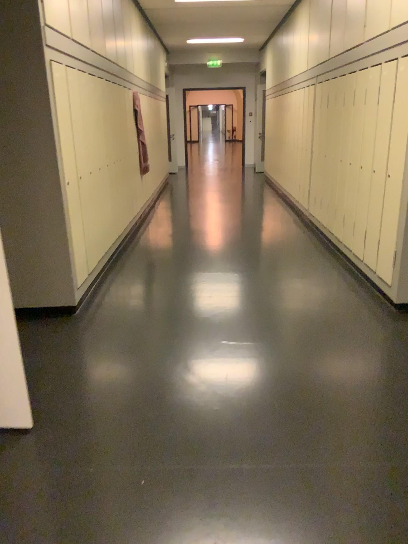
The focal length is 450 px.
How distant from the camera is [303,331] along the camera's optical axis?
305 centimetres

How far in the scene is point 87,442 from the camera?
6.70 ft

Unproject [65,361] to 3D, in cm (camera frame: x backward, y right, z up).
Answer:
(-273, -83, -58)

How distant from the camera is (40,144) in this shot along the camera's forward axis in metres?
2.99

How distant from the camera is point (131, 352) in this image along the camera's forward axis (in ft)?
9.29

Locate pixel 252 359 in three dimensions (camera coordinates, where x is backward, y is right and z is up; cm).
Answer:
(-272, 30, -56)

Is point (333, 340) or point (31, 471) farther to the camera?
point (333, 340)

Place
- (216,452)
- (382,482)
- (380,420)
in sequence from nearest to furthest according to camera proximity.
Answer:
(382,482) < (216,452) < (380,420)

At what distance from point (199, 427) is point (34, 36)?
2506 mm

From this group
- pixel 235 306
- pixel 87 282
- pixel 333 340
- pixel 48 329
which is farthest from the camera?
pixel 87 282

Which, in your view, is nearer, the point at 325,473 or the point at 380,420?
the point at 325,473

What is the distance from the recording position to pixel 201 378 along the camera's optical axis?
2.54 metres

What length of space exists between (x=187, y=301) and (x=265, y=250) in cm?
153

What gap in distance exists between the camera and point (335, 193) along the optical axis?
468cm

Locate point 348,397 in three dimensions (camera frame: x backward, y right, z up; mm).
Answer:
(-2332, 754, -681)

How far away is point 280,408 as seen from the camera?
226 centimetres

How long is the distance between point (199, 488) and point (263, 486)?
0.25m

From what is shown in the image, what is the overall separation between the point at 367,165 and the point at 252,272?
4.40 feet

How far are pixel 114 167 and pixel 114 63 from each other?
1043mm

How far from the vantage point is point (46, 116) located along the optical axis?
2.95 metres

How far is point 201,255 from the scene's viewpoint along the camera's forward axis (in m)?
4.71

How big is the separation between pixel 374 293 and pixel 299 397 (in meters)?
1.61

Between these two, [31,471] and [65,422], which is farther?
[65,422]
